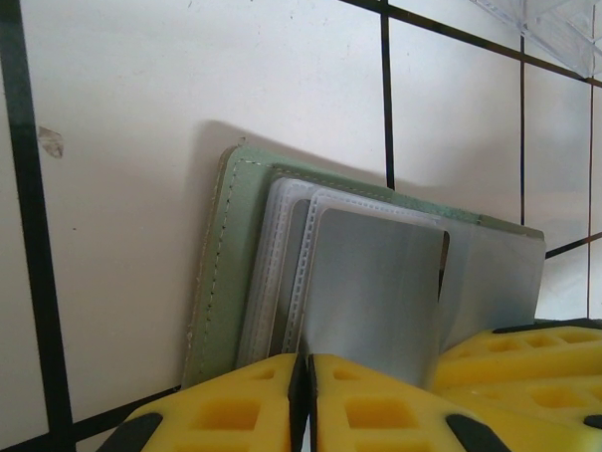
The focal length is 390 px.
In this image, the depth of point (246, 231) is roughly 8.8 cm.
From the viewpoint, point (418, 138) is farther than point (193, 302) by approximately 4.9 cm.
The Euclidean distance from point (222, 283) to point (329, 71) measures 6.7 cm.
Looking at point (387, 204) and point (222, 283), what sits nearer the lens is point (222, 283).
